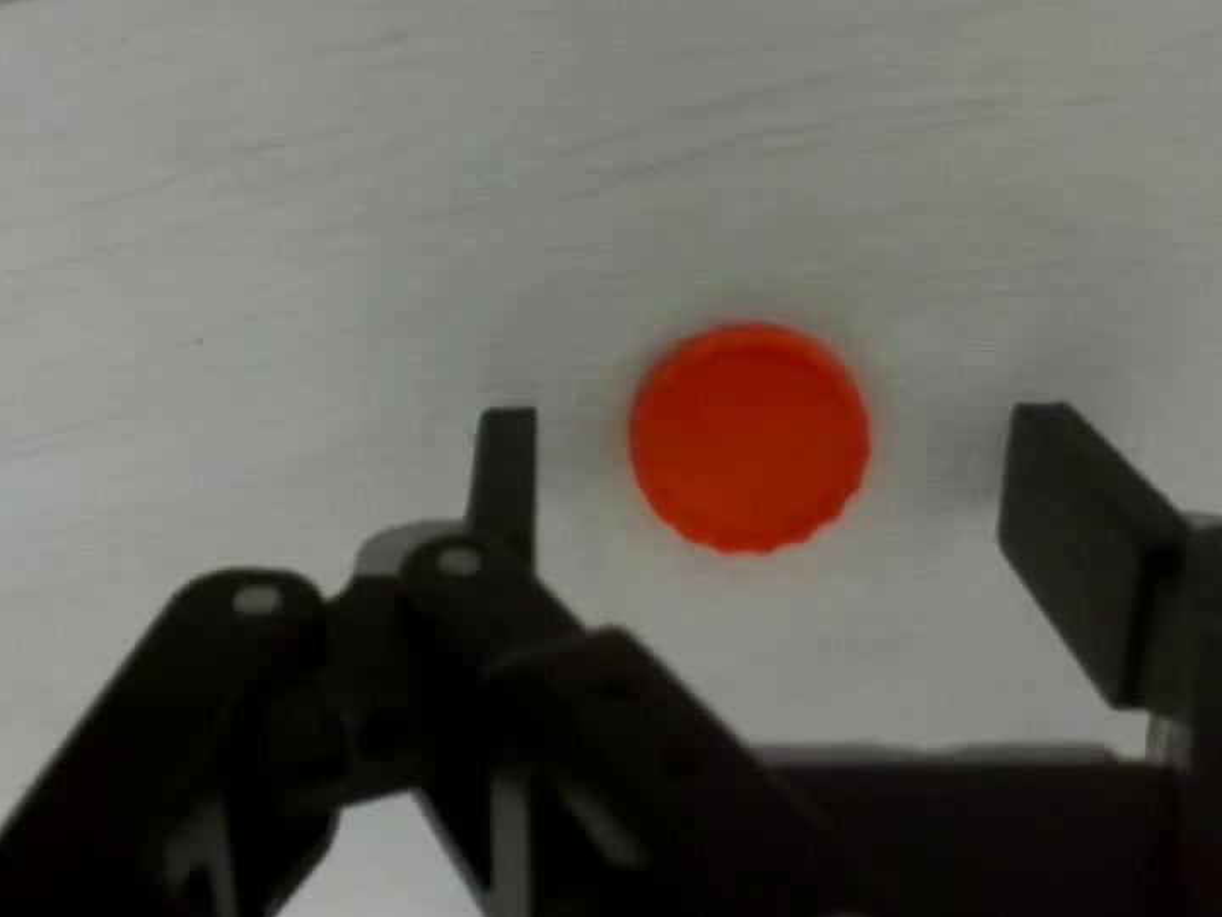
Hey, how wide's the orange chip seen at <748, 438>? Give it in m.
0.033 metres, roughly.
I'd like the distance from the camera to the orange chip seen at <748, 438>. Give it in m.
Roughly 0.171 metres.
